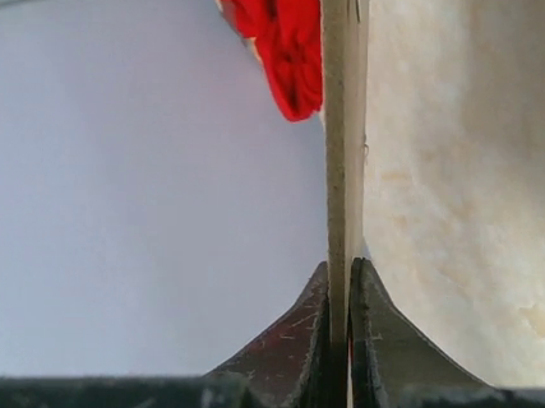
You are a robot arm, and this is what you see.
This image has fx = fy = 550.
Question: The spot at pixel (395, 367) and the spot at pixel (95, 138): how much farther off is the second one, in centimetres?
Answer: 64.4 centimetres.

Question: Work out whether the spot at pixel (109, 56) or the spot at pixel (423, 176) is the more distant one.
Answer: The spot at pixel (109, 56).

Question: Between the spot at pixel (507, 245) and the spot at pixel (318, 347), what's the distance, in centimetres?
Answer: 38.7 centimetres.

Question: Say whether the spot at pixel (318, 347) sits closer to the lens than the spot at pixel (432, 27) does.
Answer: Yep.

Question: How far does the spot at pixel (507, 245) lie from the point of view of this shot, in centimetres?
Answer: 42.6 centimetres.

